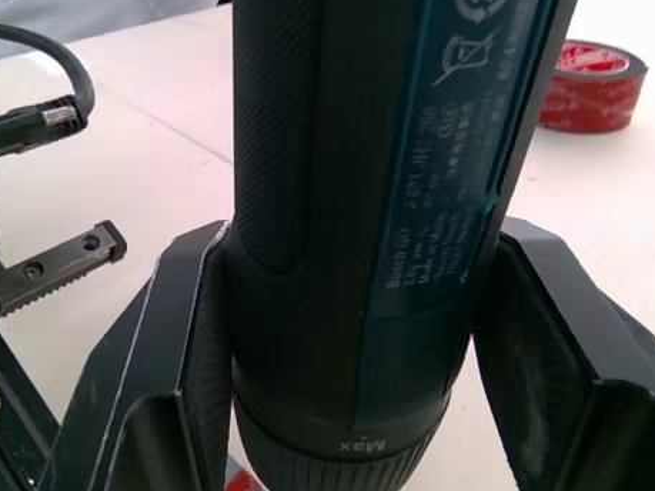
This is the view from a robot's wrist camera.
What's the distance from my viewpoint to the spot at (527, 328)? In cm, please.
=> 6.9 cm
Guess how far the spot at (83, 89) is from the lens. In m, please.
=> 0.133 m
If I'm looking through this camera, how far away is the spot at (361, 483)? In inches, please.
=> 3.4 in
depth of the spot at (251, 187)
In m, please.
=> 0.068 m
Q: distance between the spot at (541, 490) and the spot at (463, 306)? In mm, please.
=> 23 mm
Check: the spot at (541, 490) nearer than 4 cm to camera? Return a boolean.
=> false
